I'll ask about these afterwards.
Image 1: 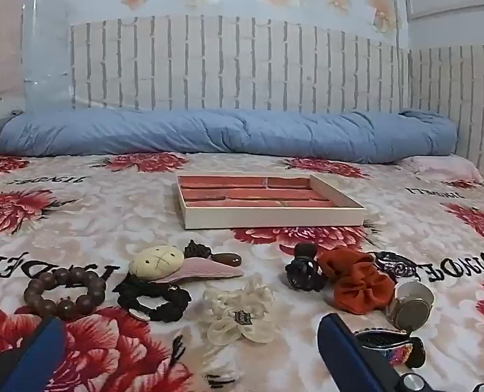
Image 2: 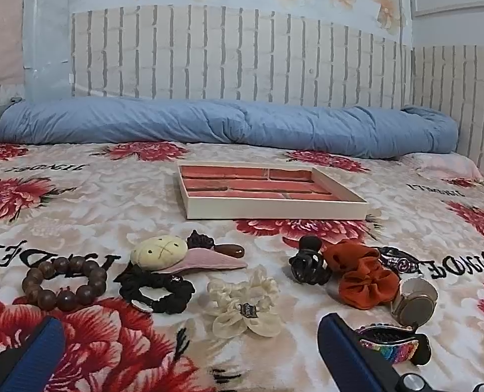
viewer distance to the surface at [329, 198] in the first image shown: 0.671 metres
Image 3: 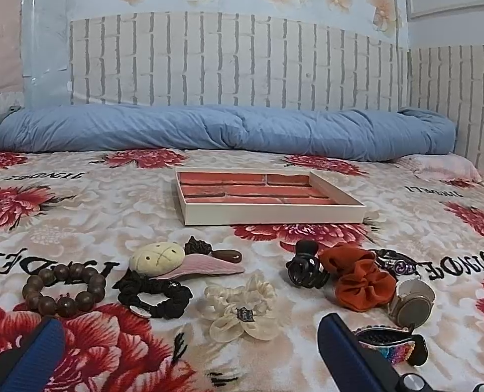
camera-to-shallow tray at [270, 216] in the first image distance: 0.495 metres
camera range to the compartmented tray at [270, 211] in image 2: 0.489 metres
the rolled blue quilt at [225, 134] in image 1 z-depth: 1.083 metres
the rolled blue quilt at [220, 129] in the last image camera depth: 1.075 metres
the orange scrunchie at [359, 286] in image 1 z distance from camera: 0.302 metres
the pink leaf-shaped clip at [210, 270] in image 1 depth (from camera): 0.344 metres
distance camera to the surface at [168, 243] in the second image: 0.309 metres
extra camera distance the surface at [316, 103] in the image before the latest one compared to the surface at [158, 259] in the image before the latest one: 1.238 metres
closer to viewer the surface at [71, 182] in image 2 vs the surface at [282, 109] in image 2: the surface at [71, 182] in image 2
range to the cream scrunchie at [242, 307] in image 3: 0.263 metres
